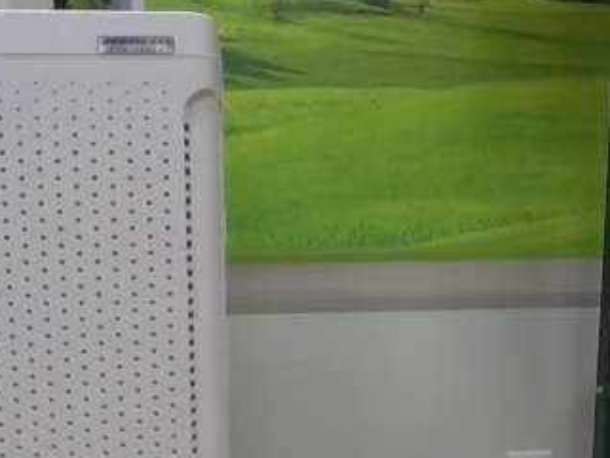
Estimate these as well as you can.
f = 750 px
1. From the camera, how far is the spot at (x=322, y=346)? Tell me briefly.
Roughly 4.2 ft.
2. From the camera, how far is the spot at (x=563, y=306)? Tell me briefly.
Roughly 4.2 ft.
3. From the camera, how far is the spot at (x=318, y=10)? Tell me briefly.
Roughly 4.1 ft.
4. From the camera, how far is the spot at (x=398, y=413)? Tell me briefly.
Roughly 4.2 ft.
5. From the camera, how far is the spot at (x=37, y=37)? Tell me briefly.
Roughly 2.3 ft.
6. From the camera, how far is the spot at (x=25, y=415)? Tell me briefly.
Roughly 2.4 ft.
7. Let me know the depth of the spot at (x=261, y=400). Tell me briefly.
It's roughly 4.2 ft from the lens.
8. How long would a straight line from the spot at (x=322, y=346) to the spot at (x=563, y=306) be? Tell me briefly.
About 1.4 ft apart.
